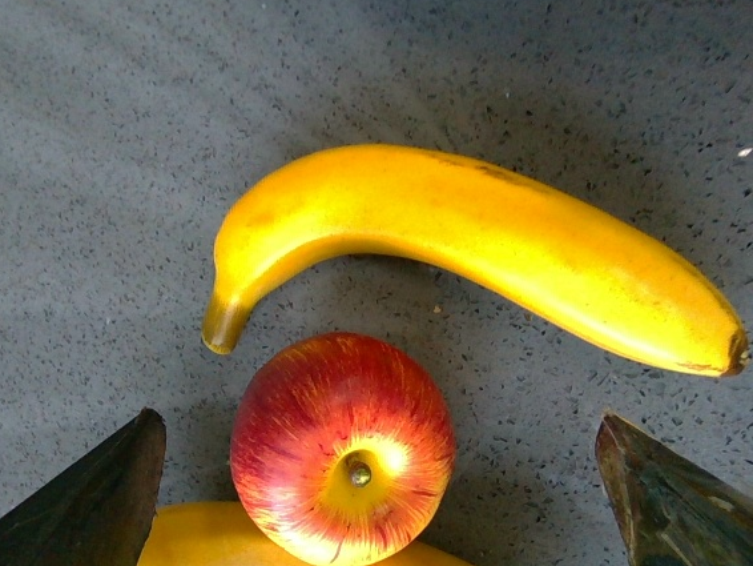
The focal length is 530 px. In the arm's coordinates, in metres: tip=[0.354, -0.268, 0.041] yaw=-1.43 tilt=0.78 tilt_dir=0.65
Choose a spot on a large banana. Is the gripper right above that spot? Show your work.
Large banana: pixel (464, 216)
Going straight down, the gripper lands at: (444, 418)
Error right in the image: about 0.007 m
Error up in the image: about 0.063 m
Image right, in the arm's axes = (cos(yaw), sin(yaw)) = (cos(-1.43), sin(-1.43)) = (0.140, -0.990)
Image up, in the arm's axes = (-sin(yaw), cos(yaw)) = (0.990, 0.140)
Move = error right * image right + error up * image up = 0.007 * (0.140, -0.990) + 0.063 * (0.990, 0.140) = (0.063, 0.002) m
Target = tip + move = (0.354, -0.268) + (0.063, 0.002) = (0.417, -0.266) m
Length of the move = sqrt(0.063^2 + 0.002^2) = 0.063 m
Lined up (within 0.02 m)? 0.063 >= 0.02, so no
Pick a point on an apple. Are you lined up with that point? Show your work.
Apple: pixel (343, 446)
Going straight down, the gripper lands at: (444, 418)
Error right in the image: about -0.025 m
Error up in the image: about -0.009 m
Image right, in the arm's axes = (cos(yaw), sin(yaw)) = (cos(-1.43), sin(-1.43)) = (0.140, -0.990)
Image up, in the arm's axes = (-sin(yaw), cos(yaw)) = (0.990, 0.140)
Move = error right * image right + error up * image up = -0.025 * (0.140, -0.990) + (-0.009) * (0.990, 0.140) = (-0.012, 0.023) m
Target = tip + move = (0.354, -0.268) + (-0.012, 0.023) = (0.342, -0.245) m
Length of the move = sqrt((-0.012)^2 + 0.023^2) = 0.026 m
Lined up (within 0.02 m)? 0.026 >= 0.02, so no
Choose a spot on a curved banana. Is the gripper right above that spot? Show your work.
Curved banana: pixel (208, 556)
Going straight down, the gripper lands at: (444, 418)
Error right in the image: about -0.092 m
Error up in the image: about -0.056 m
Image right, in the arm's axes = (cos(yaw), sin(yaw)) = (cos(-1.43), sin(-1.43)) = (0.140, -0.990)
Image up, in the arm's axes = (-sin(yaw), cos(yaw)) = (0.990, 0.140)
Move = error right * image right + error up * image up = -0.092 * (0.140, -0.990) + (-0.056) * (0.990, 0.140) = (-0.068, 0.083) m
Target = tip + move = (0.354, -0.268) + (-0.068, 0.083) = (0.286, -0.185) m
Length of the move = sqrt((-0.068)^2 + 0.083^2) = 0.107 m
Lined up (within 0.02 m)? 0.107 >= 0.02, so no
